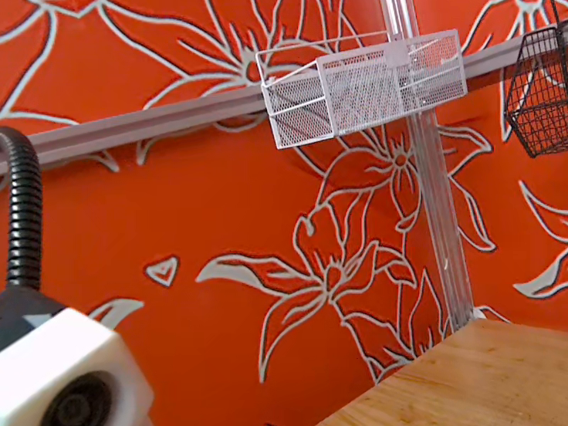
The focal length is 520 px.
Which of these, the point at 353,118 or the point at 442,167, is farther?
the point at 442,167

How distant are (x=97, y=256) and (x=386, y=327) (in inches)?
18.19

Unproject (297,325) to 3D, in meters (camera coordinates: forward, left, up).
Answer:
(0.762, -0.022, -0.158)

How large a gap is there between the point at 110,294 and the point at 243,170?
230mm

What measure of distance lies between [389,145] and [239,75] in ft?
0.913

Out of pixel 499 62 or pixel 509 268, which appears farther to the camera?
pixel 509 268

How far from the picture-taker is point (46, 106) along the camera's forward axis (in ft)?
2.028

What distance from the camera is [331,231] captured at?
80.3cm

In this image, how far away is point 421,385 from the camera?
709mm

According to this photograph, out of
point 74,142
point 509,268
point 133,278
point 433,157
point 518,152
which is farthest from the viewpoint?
point 433,157

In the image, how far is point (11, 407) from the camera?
0.113 m

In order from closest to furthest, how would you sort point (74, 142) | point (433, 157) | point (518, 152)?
point (74, 142) < point (518, 152) < point (433, 157)

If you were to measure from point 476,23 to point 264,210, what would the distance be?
1.323 feet

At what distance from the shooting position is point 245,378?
2.351ft

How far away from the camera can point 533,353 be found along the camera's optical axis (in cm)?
69.8

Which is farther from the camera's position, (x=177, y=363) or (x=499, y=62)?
(x=499, y=62)

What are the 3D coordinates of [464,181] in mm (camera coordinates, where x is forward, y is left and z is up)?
(860, -308, 48)

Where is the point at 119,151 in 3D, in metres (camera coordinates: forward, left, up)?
(0.652, 0.192, 0.065)

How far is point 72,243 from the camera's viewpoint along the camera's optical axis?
0.621 meters

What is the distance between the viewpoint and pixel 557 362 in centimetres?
65.4

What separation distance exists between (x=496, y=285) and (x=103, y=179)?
24.76 inches

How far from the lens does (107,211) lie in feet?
2.106

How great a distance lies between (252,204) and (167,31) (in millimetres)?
230
